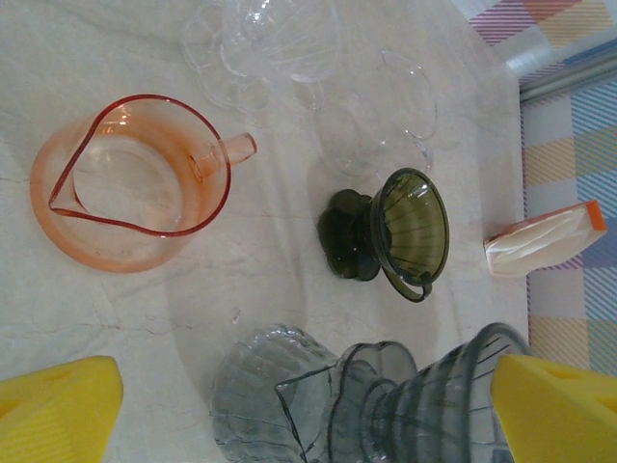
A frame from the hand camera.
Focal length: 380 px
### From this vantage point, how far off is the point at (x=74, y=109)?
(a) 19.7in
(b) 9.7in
b

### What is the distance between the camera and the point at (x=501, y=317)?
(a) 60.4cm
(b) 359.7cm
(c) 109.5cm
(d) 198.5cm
a

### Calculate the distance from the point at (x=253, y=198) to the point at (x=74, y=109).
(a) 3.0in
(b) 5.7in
b

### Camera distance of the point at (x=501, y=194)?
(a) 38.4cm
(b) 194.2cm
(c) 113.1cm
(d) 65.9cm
d

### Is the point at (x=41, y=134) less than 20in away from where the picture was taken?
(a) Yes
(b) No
a

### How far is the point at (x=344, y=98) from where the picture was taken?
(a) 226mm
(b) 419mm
b

